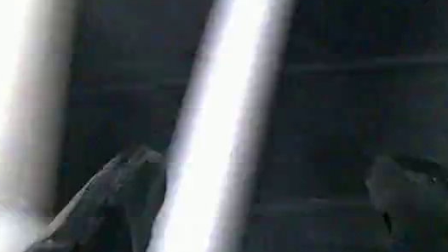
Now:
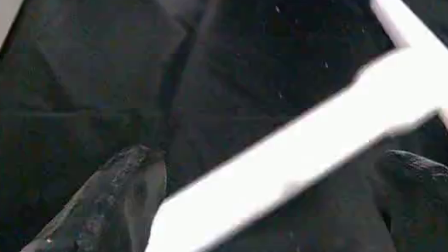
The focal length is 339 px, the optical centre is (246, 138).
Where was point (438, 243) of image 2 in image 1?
on the gripper
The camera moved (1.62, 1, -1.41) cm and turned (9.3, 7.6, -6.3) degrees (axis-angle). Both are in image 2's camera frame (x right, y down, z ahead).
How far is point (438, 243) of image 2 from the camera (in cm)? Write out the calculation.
Same point in image 1: it moves with the camera, so can't triangulate
Depth by eye ≈ 7.4 cm
